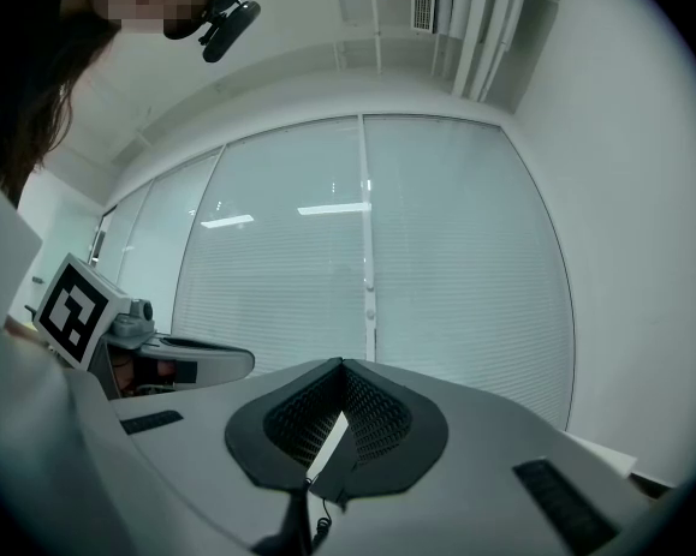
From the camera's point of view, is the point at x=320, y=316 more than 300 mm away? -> Yes.
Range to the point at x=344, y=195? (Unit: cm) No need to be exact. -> It's about 82 cm away.
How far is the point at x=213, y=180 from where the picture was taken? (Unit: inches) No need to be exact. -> Depth: 38 in.
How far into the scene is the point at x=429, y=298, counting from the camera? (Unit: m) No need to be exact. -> Around 0.67 m.
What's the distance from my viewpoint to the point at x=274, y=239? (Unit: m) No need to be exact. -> 0.79 m from the camera.
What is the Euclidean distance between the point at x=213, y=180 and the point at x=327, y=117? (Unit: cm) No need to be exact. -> I'd say 89 cm.
